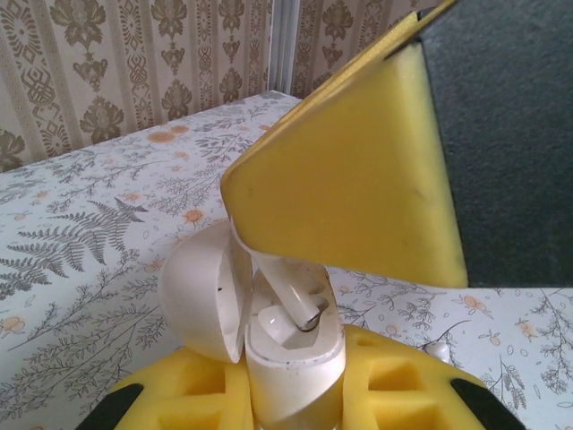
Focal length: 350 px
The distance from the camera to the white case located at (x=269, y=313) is 7.4 centimetres.
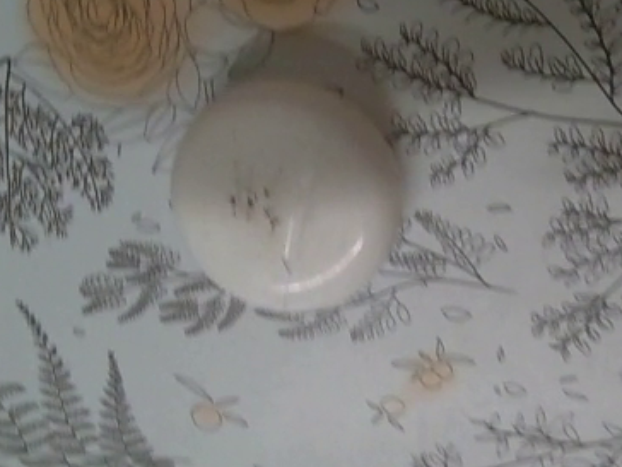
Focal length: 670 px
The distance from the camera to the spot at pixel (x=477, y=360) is 15.4 centimetres.
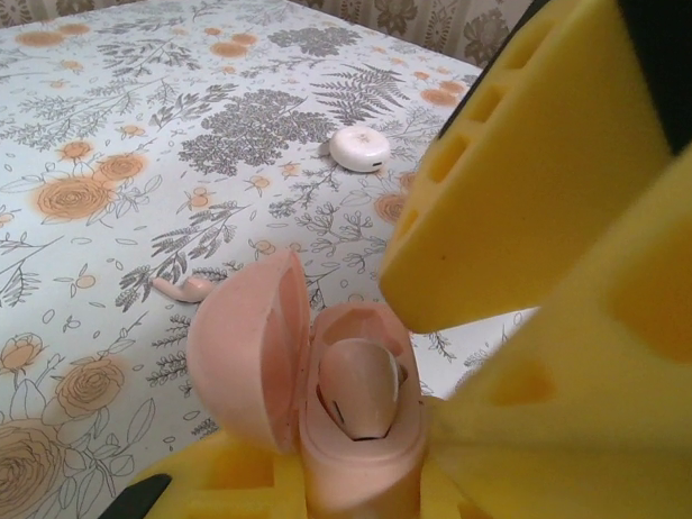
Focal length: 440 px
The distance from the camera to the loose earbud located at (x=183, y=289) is 23.6 centimetres.
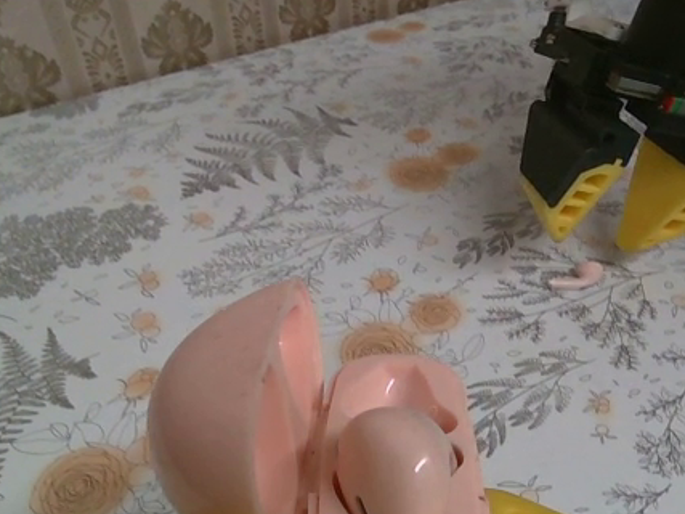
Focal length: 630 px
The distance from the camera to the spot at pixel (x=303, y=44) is 64.7 centimetres.
